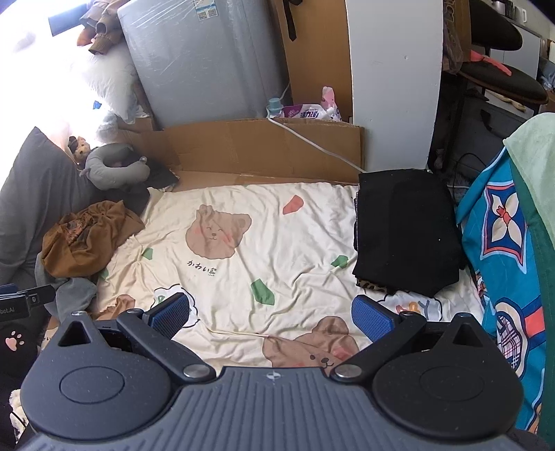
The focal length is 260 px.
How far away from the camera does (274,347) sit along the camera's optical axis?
51.9 cm

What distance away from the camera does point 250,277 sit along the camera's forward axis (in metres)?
0.648

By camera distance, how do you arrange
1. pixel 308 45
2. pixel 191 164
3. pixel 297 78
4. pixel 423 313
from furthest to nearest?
pixel 191 164 > pixel 297 78 > pixel 308 45 > pixel 423 313

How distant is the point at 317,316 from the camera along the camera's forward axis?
1.807 ft

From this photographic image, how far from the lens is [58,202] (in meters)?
0.696

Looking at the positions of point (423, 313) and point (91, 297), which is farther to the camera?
point (91, 297)

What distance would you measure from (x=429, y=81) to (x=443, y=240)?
0.406 metres

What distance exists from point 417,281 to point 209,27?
2.909 ft

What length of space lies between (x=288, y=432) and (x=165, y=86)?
0.998m

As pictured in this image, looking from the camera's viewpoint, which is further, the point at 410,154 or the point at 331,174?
the point at 331,174

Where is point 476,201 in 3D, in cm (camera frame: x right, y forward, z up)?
(49.6, 49.0, 8.4)

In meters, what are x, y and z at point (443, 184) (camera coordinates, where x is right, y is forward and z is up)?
(0.492, 0.628, 0.151)

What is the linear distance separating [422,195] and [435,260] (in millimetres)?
176

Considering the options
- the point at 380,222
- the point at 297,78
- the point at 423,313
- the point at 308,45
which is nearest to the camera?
the point at 423,313

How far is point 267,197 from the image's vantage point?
81.0 centimetres

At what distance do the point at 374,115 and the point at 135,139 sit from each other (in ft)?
2.993

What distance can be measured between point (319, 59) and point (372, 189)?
0.516 metres

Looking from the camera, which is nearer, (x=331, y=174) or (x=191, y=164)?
(x=331, y=174)

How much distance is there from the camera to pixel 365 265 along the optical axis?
0.572 m

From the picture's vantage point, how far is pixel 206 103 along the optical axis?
784 mm

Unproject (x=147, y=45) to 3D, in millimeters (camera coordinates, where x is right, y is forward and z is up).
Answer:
(-439, 625, 654)

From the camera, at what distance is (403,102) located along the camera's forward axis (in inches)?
21.57

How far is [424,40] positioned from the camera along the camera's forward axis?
1.294ft
